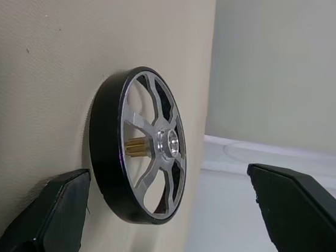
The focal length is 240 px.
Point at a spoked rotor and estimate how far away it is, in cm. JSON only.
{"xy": [139, 145], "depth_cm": 13.1}
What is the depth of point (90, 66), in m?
0.11
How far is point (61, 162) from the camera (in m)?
0.10
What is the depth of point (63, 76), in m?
0.09
